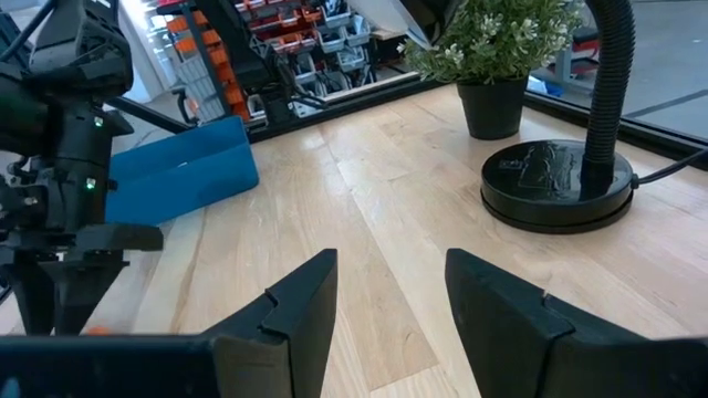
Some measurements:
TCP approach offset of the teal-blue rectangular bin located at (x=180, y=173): 0.347 m
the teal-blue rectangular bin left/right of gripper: left
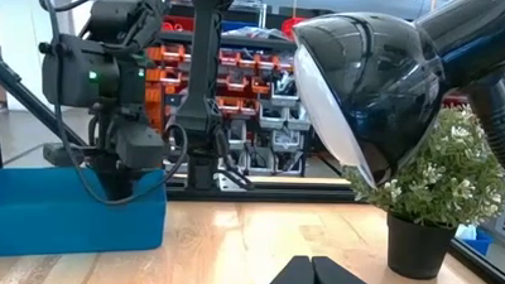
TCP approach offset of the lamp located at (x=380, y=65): 0.178 m
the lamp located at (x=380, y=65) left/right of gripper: right
